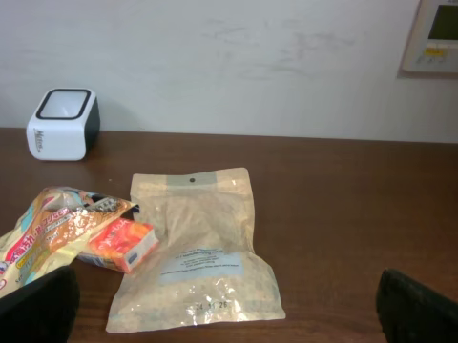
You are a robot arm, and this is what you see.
Q: Seen through the front of a slide of this image, which side holds the white barcode scanner, right or left?
A: Left
Q: Which image direction, right or left, takes a centred tool away from the white barcode scanner?
A: Right
Q: Suppose a cable pulls the white barcode scanner and the beige pouch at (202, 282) toward the lens at the same speed. Does the white barcode scanner arrive first?
A: No
Q: Pulled directly away from the camera, would the white barcode scanner lead the way ahead of the packet at (119, 247)?
A: Yes
Q: Moving sideways, through which edge could the packet at (119, 247) leave the frame after the shorter trip: left or right?
A: Left
Q: If a level laser beam moves downward across the image from its top, which of the beige pouch or the white barcode scanner does it cross first?
A: The white barcode scanner
